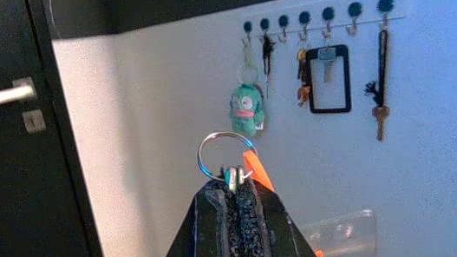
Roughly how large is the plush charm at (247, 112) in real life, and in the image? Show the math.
Physical size ~ 9.9 cm
Edges: (247, 85), (247, 135)
Size in pixels = 135 - 85 = 50 px
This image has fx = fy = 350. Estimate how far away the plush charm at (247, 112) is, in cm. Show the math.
Distance = focal length * physical size / size in pixels = 350 * 9.9 / 50 = 69.3 cm
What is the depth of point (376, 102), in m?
0.513
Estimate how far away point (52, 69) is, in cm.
99.1
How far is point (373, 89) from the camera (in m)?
0.515
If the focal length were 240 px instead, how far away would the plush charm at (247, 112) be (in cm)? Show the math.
Distance = focal length * physical size / size in pixels = 240 * 9.9 / 50 = 47.5 cm
